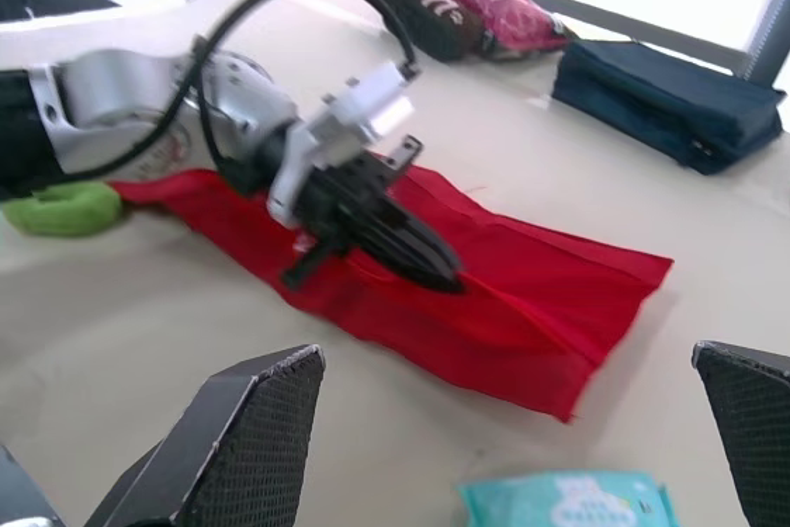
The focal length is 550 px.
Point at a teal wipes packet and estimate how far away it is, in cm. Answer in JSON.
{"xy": [554, 523], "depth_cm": 23.6}
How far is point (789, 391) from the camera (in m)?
0.07
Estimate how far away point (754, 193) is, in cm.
52.1
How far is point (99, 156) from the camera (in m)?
0.30
